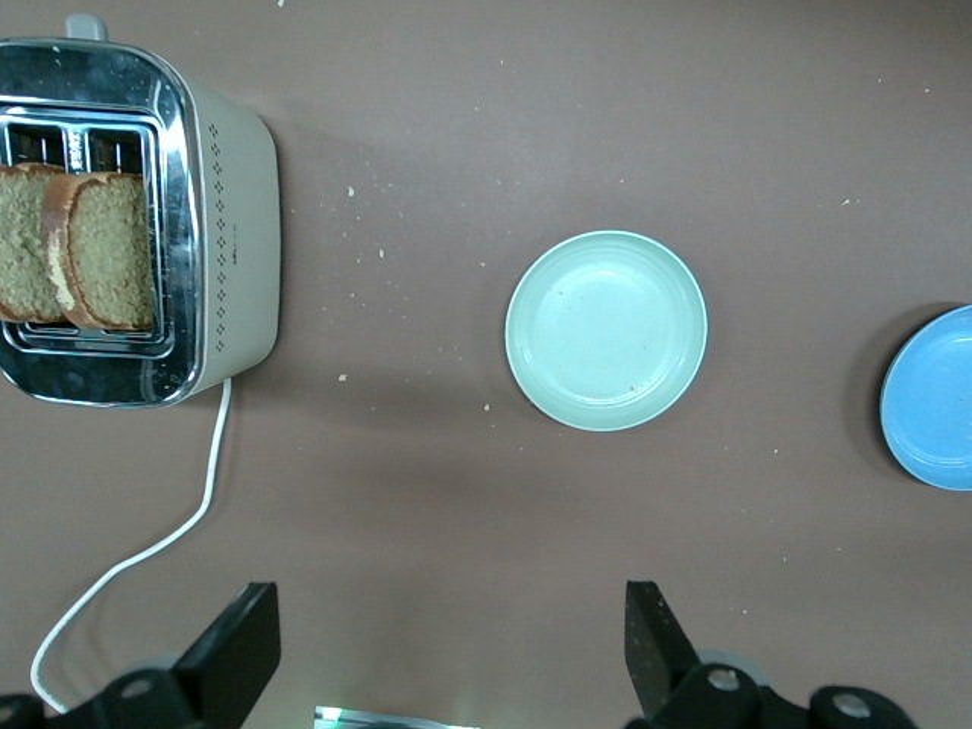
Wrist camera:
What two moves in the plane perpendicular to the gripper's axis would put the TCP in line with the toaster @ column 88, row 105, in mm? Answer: left by 254, up by 216
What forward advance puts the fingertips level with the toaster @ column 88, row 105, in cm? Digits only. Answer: 23.8
